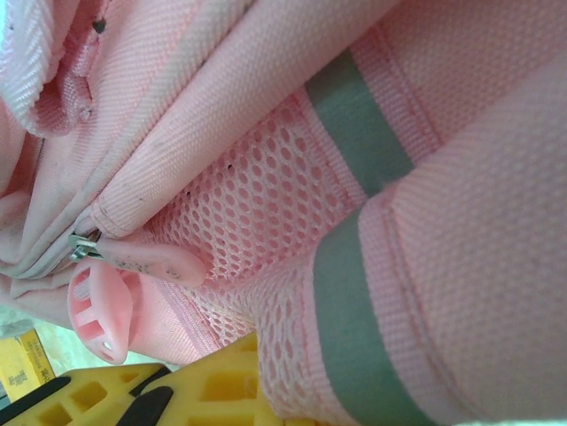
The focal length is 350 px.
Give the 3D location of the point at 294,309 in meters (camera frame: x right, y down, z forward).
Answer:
(0.002, 0.016, 0.061)

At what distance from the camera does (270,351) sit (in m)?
0.061

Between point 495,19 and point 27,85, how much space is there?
9.8 centimetres

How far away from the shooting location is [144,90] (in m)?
0.073

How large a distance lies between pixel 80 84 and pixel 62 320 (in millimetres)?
97

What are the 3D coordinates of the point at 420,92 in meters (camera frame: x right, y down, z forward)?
(0.026, -0.024, 0.066)

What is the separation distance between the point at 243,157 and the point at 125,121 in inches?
1.10

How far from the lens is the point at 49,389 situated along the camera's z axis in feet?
0.259

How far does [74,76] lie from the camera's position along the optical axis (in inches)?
3.24

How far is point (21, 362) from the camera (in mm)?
334

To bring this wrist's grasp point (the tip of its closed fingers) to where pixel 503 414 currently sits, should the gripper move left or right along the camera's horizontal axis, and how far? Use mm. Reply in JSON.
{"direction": "right", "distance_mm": 29}

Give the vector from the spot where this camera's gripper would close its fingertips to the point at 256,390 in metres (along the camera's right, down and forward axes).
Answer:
(-0.006, -0.003, -0.029)

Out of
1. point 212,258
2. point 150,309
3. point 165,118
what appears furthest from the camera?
point 150,309

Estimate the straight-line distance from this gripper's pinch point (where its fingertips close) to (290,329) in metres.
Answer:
0.037

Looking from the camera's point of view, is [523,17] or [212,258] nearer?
[523,17]

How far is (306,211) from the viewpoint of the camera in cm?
8.2

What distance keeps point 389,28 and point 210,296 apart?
77 mm

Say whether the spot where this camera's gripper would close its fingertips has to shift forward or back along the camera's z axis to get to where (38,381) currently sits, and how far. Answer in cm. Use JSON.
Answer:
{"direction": "forward", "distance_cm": 22.7}

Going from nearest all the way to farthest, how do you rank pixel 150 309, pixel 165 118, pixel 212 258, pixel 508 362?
pixel 508 362 < pixel 165 118 < pixel 212 258 < pixel 150 309

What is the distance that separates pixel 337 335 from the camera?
0.054 m

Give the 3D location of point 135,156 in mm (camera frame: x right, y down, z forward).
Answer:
(-34, -14, 80)

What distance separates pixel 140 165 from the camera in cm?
8.0

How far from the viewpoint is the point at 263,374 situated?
61mm

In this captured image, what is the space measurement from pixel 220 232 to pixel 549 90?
0.072 metres

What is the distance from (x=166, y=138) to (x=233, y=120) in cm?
1.6

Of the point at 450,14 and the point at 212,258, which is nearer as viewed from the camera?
the point at 450,14

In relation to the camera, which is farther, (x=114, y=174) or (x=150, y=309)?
(x=150, y=309)
